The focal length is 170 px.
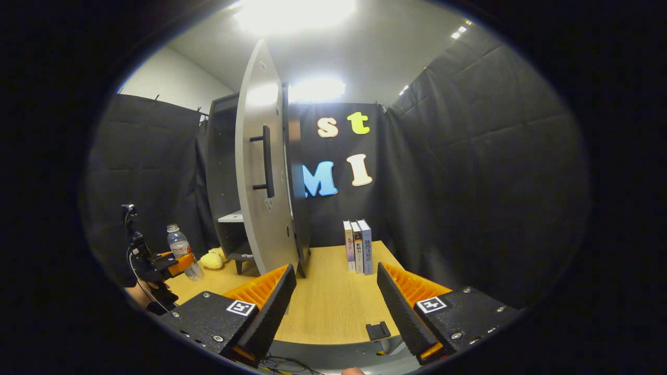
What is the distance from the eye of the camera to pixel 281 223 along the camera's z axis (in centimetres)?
44.1

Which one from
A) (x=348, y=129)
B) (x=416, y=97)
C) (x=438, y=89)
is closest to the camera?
(x=438, y=89)

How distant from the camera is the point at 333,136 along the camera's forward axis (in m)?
1.337

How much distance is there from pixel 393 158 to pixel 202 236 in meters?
1.693

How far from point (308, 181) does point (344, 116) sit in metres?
0.745

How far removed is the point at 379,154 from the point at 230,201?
3.756ft

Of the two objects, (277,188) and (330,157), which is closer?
(277,188)

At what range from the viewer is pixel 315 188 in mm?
1269

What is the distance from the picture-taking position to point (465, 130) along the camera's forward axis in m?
0.530

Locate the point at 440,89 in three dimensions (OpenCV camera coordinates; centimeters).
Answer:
(57.1, -61.8, 59.6)

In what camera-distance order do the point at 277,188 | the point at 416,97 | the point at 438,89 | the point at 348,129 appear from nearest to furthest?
the point at 277,188 → the point at 438,89 → the point at 416,97 → the point at 348,129

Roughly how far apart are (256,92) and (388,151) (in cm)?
118.7

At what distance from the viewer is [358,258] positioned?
66.2 centimetres

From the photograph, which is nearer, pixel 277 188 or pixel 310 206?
pixel 277 188

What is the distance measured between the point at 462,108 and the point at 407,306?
861mm

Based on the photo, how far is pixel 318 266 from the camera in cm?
78.2

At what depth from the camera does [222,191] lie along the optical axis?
69.4cm

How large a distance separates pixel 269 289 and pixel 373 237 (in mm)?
1214

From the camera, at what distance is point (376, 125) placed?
1385 mm

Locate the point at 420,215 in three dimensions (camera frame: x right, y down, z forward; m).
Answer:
(0.548, 0.175, 0.955)

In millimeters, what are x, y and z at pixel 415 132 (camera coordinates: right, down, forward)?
(539, -446, 951)

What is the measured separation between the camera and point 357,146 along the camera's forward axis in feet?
4.381

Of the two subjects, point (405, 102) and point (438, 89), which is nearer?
point (438, 89)
